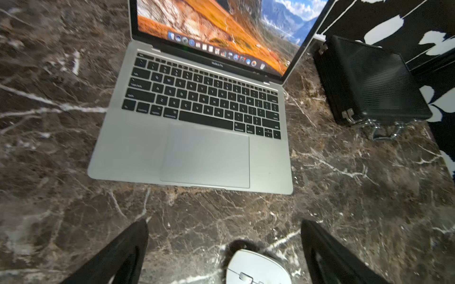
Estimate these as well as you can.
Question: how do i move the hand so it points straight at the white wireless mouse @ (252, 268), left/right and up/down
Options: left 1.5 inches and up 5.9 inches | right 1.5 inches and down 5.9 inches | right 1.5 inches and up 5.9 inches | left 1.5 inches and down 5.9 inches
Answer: right 1.5 inches and down 5.9 inches

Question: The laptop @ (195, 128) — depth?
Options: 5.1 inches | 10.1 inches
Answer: 10.1 inches

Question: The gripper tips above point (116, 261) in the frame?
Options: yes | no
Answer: yes

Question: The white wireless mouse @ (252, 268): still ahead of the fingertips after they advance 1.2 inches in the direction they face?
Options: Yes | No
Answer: Yes

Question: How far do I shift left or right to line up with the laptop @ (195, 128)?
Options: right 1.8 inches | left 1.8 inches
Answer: left 1.8 inches

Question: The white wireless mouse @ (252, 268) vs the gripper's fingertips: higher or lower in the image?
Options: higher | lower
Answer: lower

